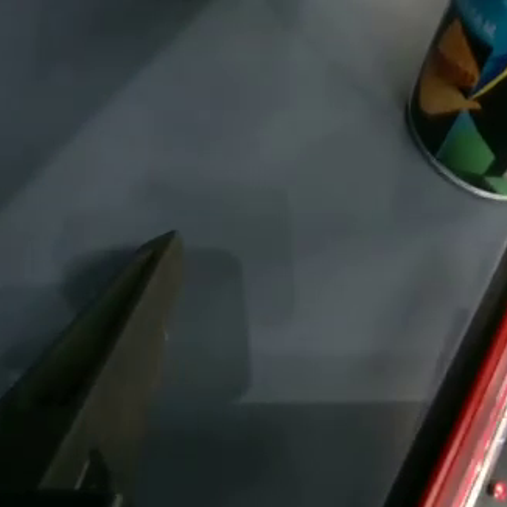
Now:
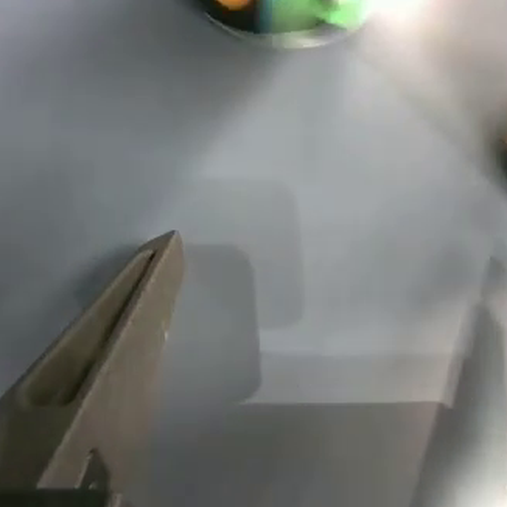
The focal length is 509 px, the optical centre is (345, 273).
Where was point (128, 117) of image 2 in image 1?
[67, 45]
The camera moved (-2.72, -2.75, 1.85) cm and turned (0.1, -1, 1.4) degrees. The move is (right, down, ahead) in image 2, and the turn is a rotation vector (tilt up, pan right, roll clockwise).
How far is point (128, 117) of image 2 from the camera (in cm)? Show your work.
In image 1: (67, 45)
Lens distortion: small
Without the rotation = (67, 45) rotated by (-0.1, 1, -1.4) degrees = (73, 55)
Shift in y = 55 - 117 = -62 px
Pixels from centre = 55 - 273 = -218 px
Depth = (focal length · move down - pixels from centre · move ahead) / shift = (509 · (-2.75) - (-218) · 1.85) / (-62) = (-1399.75 - (-403.3)) / (-62) = -996.45 / (-62) = 16.1 cm
